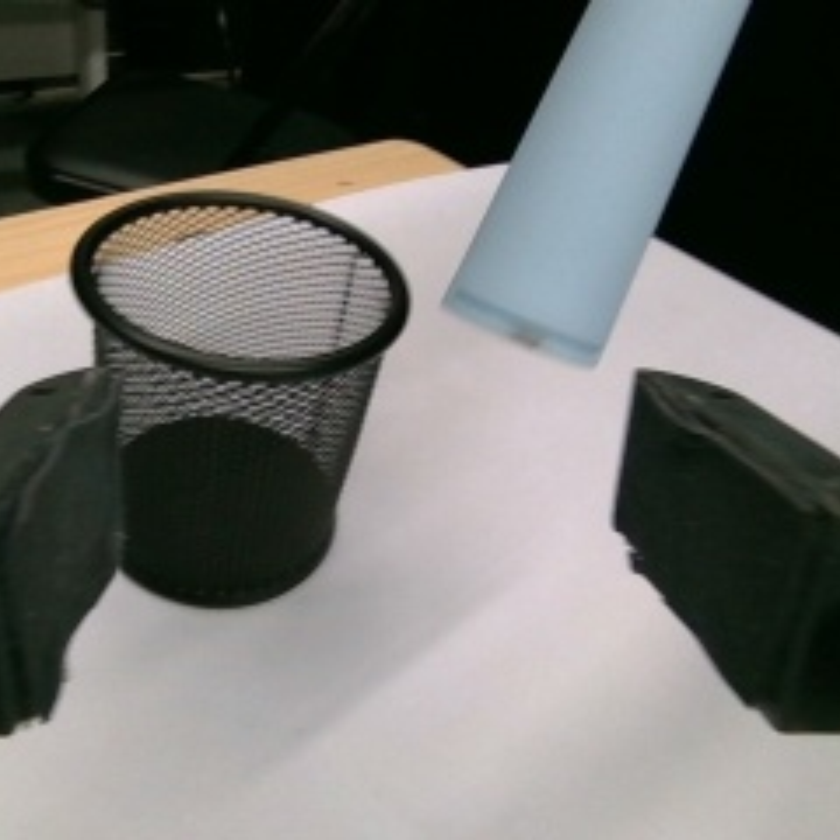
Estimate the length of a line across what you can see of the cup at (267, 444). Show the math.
Physical span ≈ 12.6 cm
Opposite edges: (222, 195), (293, 587)
Apparent span = sqrt((293 - 222)^2 + (587 - 195)^2) = 398 px
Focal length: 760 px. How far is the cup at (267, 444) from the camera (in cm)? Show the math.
Distance from the camera = focal length * physical span / apparent span = 760 * 12.6 / 398 = 24.1 cm
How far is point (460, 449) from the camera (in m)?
0.313
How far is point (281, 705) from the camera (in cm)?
21.9
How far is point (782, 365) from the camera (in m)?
0.401
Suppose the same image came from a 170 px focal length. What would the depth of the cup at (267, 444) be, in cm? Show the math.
Distance from the camera = focal length * physical span / apparent span = 170 * 12.6 / 398 = 5.4 cm
